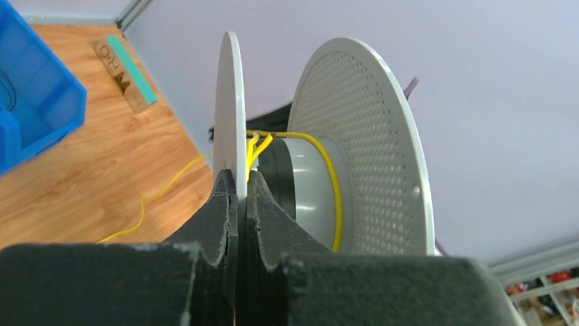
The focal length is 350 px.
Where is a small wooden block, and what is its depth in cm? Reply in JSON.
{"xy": [128, 77], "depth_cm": 81.1}
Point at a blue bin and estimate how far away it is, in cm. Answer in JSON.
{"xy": [18, 101], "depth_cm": 61.0}
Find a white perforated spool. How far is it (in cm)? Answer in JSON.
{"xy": [233, 93], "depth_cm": 12.9}
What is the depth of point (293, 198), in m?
0.17
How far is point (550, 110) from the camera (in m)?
0.69
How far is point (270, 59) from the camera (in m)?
0.88
